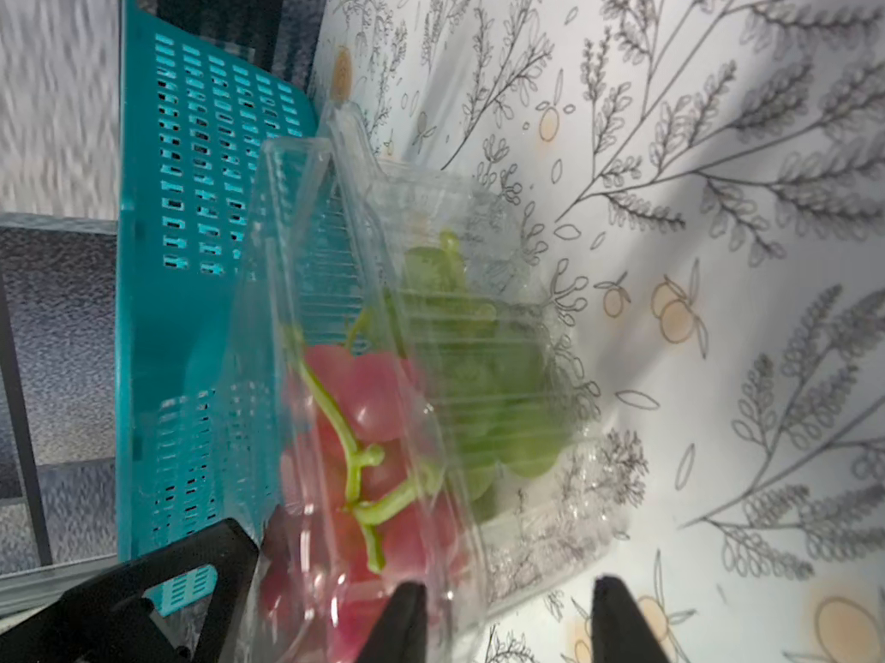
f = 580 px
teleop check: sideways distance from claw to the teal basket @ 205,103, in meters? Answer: Left by 0.156 m.
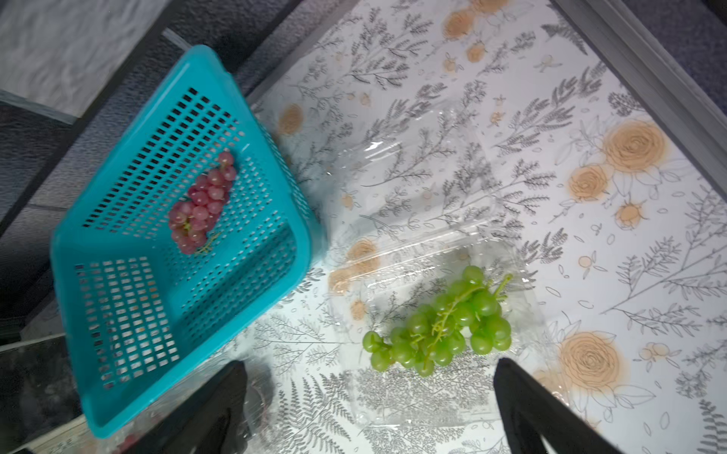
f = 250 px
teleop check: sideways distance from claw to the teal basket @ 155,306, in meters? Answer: Left by 0.323 m.
